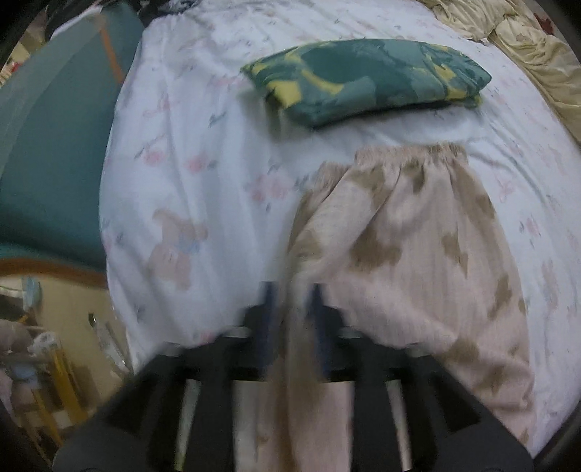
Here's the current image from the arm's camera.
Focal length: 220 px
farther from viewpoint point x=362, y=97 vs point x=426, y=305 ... point x=362, y=97
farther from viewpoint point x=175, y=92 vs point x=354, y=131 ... point x=175, y=92
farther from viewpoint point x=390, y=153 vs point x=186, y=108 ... point x=186, y=108
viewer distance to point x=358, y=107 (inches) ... 6.7
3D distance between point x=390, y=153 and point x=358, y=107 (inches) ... 2.0
